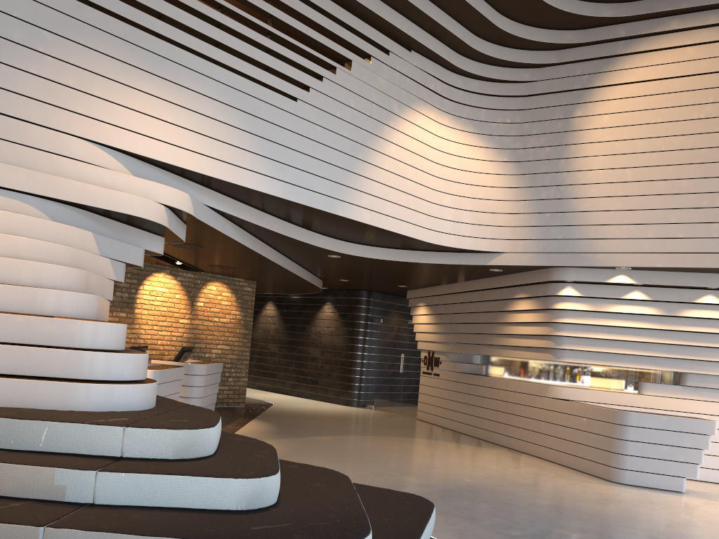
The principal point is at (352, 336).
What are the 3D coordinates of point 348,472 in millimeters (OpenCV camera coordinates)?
(-41, 1521, 6908)

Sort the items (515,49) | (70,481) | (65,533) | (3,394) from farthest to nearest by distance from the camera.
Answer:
1. (515,49)
2. (3,394)
3. (70,481)
4. (65,533)

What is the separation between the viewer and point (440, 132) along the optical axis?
8.34m

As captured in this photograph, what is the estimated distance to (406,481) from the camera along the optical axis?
6.70 m

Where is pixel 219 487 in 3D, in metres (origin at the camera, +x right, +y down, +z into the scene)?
(-0.65, 0.74, 3.04)

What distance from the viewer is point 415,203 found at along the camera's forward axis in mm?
8041

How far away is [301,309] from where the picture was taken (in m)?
15.5

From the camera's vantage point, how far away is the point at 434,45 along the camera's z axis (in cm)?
784

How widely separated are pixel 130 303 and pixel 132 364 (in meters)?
7.14

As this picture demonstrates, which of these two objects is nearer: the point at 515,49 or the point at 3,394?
the point at 3,394

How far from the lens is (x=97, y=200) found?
4.94 m

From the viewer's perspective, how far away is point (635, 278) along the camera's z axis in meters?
7.98

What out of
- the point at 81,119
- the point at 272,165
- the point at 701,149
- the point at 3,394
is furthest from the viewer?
the point at 701,149

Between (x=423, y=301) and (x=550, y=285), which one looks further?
(x=423, y=301)

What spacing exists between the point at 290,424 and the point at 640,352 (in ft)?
17.9

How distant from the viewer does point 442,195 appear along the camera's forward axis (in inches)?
331

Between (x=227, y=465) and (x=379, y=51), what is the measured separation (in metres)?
5.90

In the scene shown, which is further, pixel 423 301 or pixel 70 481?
pixel 423 301

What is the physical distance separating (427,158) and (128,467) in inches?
248

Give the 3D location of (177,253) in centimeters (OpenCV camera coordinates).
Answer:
(-256, -121, 904)

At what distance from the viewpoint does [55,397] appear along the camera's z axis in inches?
139

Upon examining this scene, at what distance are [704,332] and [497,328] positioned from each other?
2.99 metres

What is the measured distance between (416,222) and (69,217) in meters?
4.46
